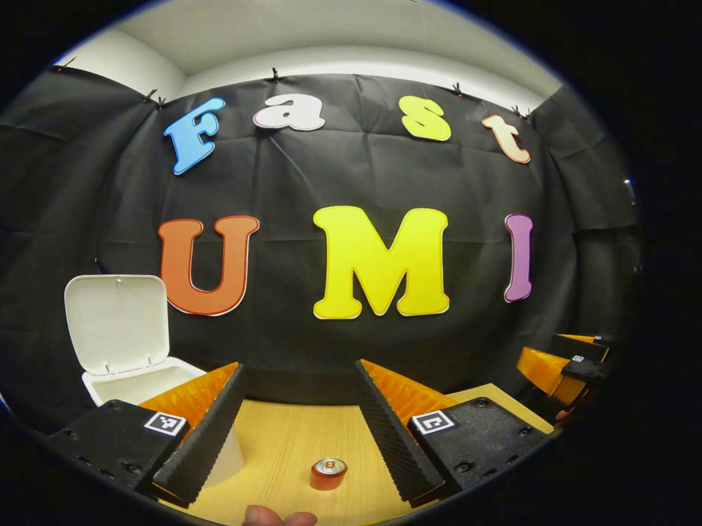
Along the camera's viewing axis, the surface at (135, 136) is 49cm out.
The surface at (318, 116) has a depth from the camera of 62cm.
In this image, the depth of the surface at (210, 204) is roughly 56cm.
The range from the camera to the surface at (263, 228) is 57cm.
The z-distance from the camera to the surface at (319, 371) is 55cm.
